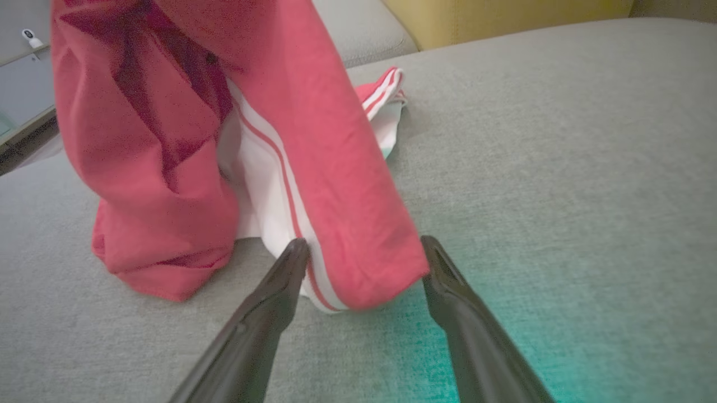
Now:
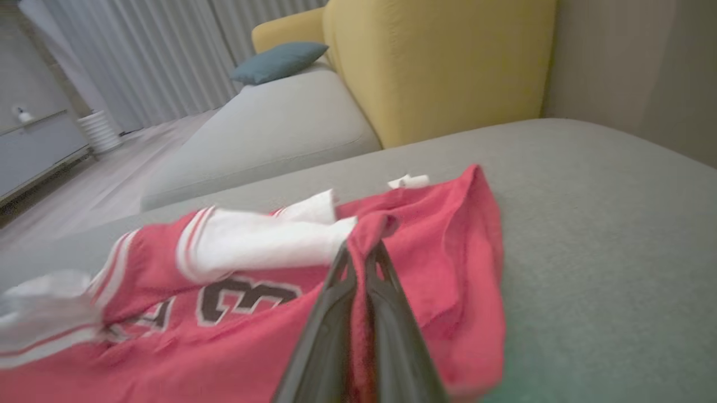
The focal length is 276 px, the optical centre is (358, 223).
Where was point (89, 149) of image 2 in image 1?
hidden
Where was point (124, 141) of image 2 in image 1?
hidden
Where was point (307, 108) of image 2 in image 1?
[335, 17]
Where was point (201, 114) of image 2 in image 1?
hidden
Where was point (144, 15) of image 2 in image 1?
out of view
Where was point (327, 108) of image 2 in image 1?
[359, 16]
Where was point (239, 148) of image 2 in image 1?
hidden
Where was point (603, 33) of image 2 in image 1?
out of view
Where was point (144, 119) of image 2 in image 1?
hidden
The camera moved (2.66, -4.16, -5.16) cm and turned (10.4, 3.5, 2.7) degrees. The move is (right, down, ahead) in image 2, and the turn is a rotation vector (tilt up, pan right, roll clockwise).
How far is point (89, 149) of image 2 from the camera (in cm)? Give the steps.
Same point in image 1: hidden, so can't triangulate
Depth ≈ 249.3 cm
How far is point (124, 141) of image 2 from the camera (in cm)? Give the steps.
Same point in image 1: hidden, so can't triangulate
Depth ≈ 294.3 cm
